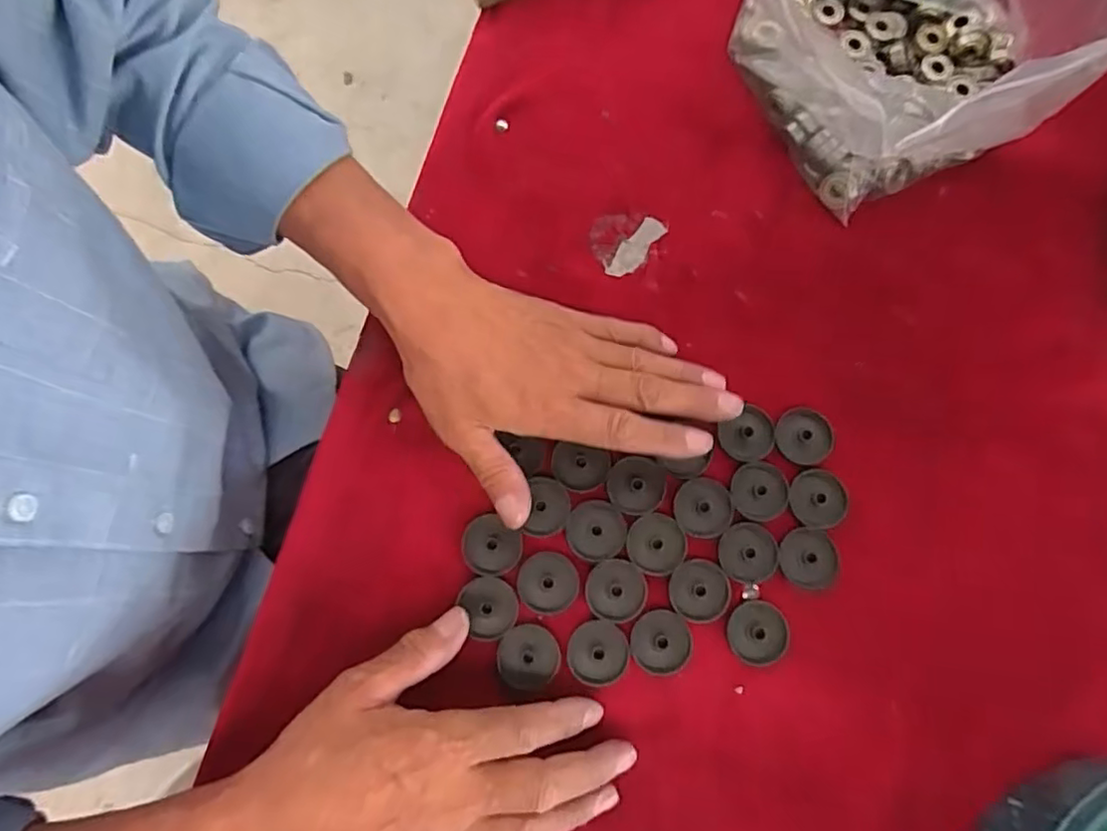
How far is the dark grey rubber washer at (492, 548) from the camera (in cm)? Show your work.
Opposite edges: (492, 513), (492, 575)
True span ≈ 3.4 cm
Span in pixels = 575 - 513 = 62 px
Focal length ≈ 640 px
Depth = focal length × true span / span in pixels = 640 × 3.4 / 62 = 35.1 cm
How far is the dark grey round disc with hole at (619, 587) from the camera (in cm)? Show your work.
Opposite edges: (615, 558), (615, 623)
True span ≈ 3.5 cm
Span in pixels = 623 - 558 = 65 px
Depth = focal length × true span / span in pixels = 640 × 3.5 / 65 = 34.5 cm
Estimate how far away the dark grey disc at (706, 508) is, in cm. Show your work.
Opposite edges: (702, 477), (702, 538)
True span ≈ 3.5 cm
Span in pixels = 538 - 477 = 61 px
Depth = focal length × true span / span in pixels = 640 × 3.5 / 61 = 36.7 cm
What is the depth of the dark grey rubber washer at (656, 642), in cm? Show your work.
Opposite edges: (660, 609), (660, 675)
True span ≈ 3.5 cm
Span in pixels = 675 - 609 = 66 px
Depth = focal length × true span / span in pixels = 640 × 3.5 / 66 = 33.9 cm
